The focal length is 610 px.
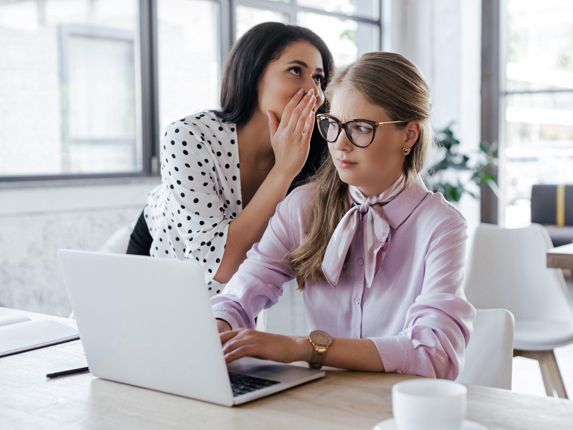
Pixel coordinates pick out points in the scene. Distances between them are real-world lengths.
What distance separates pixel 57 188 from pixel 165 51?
4.13 feet

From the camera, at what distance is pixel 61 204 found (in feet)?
11.1

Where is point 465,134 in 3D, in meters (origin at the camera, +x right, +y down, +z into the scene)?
(1.63, -0.73, 5.58)

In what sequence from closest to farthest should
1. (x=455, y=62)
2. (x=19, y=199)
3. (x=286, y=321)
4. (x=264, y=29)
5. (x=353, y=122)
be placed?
(x=353, y=122)
(x=264, y=29)
(x=19, y=199)
(x=286, y=321)
(x=455, y=62)

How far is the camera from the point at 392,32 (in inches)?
226

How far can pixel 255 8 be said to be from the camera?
462cm

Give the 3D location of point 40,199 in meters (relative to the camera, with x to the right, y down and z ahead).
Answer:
(-1.33, -0.08, 3.30)

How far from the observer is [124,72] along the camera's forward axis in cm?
388

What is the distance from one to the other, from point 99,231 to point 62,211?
0.89 ft

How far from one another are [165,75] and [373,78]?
307cm

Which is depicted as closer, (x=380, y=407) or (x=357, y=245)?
(x=380, y=407)

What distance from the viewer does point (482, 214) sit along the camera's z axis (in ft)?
19.2

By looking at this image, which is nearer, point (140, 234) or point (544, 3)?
point (140, 234)

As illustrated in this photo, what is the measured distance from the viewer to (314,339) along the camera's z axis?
3.34ft

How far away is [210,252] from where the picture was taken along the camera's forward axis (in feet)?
4.85

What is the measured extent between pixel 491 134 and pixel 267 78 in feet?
15.2

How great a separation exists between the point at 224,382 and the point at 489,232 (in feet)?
6.23

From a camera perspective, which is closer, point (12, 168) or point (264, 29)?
point (264, 29)

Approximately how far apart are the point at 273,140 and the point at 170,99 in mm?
2734

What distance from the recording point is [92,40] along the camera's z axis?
3703 millimetres

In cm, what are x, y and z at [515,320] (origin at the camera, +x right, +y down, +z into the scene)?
(89, 41, 240)

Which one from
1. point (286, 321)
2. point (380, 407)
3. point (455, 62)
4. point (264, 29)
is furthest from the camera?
point (455, 62)

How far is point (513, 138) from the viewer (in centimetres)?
571
